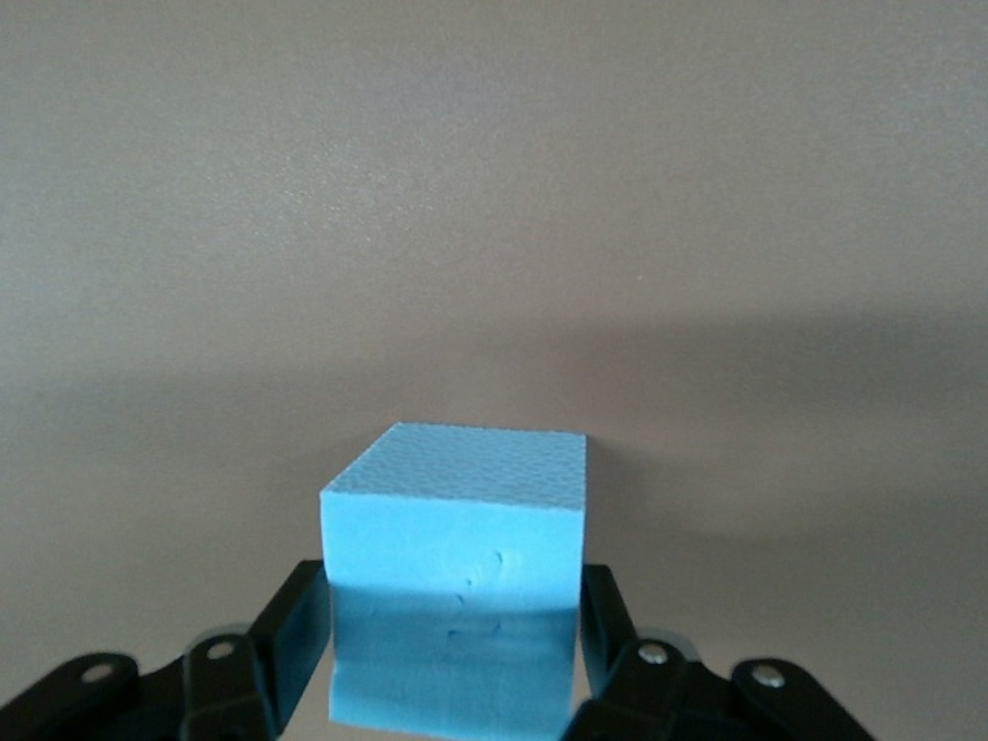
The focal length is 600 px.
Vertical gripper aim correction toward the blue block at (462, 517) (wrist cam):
Up.
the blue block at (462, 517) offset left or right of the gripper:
0.3 cm to the right.
